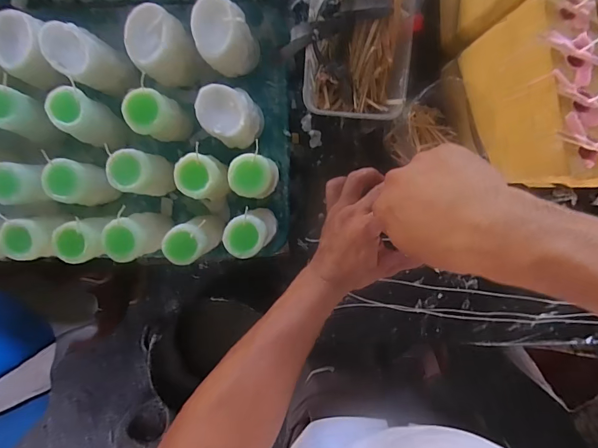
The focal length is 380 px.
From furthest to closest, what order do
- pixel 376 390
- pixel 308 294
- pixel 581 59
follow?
pixel 376 390
pixel 308 294
pixel 581 59

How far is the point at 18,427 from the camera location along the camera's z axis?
0.55m

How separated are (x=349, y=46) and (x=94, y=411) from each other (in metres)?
1.58

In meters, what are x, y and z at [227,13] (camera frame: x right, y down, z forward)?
(-0.081, -0.239, 0.438)

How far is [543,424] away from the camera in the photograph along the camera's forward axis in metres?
1.37

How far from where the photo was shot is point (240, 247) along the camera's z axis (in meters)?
0.46

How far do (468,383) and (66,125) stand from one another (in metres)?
1.38

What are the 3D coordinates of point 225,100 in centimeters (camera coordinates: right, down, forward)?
(-8.5, -14.4, 45.0)

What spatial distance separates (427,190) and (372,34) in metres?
0.25

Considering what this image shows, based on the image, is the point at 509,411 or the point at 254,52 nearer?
the point at 254,52

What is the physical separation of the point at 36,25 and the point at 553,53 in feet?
1.80

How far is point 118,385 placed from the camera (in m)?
1.45

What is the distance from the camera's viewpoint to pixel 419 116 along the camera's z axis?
1.583 ft

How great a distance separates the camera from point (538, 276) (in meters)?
0.22

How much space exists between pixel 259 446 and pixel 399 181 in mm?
277

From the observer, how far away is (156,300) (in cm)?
138.5

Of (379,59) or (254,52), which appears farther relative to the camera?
(254,52)

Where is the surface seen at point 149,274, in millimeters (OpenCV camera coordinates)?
(-519, 177, 1355)

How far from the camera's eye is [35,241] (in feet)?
1.56

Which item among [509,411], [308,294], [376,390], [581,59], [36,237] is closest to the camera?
[581,59]

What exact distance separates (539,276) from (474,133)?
0.903 feet

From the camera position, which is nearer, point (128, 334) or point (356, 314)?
point (356, 314)

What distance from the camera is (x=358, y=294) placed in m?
0.53
